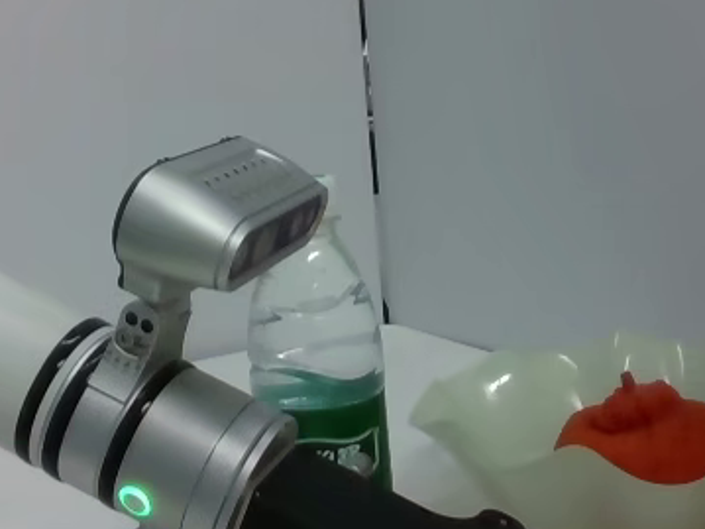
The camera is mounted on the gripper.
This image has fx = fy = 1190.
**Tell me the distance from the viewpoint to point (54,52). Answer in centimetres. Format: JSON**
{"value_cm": 86.7}

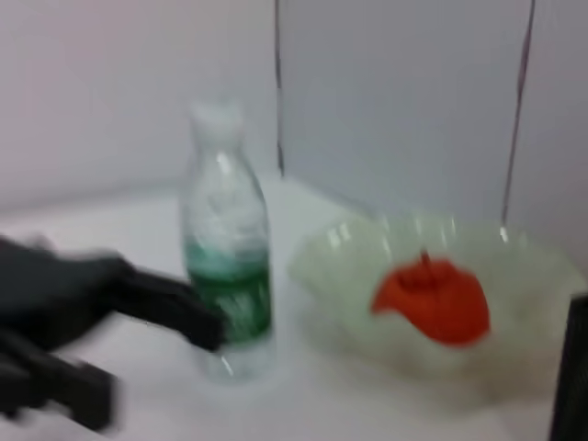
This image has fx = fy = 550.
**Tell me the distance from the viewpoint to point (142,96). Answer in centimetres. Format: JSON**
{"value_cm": 72.5}

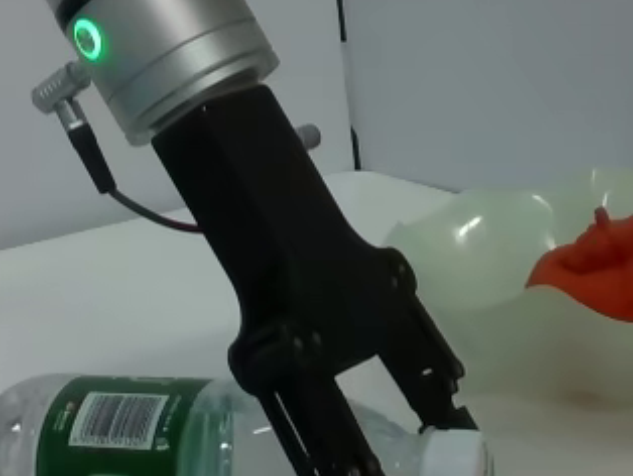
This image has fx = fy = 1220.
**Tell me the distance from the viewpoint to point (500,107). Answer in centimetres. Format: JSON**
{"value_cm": 81.1}

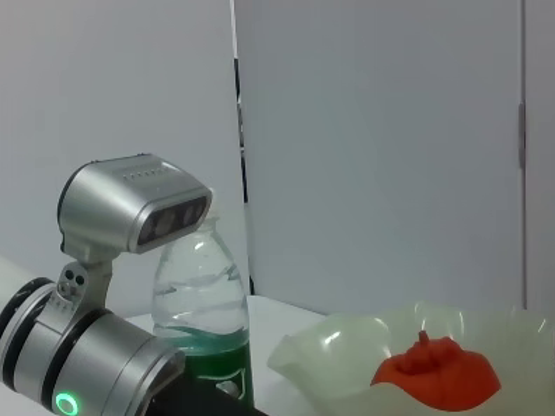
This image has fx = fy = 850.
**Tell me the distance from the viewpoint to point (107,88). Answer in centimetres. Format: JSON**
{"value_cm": 90.2}

